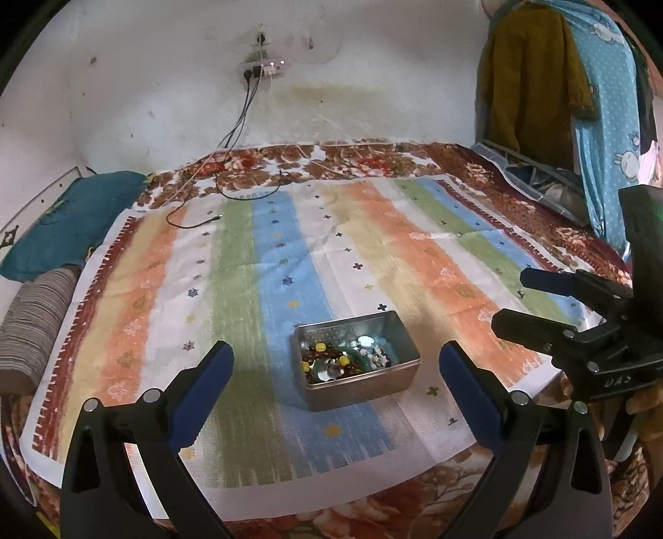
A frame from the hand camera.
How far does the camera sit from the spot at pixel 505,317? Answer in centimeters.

11.7 cm.

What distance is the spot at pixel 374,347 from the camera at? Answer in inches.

14.0 in.

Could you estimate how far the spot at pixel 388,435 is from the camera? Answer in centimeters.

25.0 cm.

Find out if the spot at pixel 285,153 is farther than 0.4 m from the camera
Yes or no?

Yes.

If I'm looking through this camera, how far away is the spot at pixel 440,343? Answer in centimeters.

36.6 cm.

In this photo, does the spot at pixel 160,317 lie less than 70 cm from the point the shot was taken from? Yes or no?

Yes.

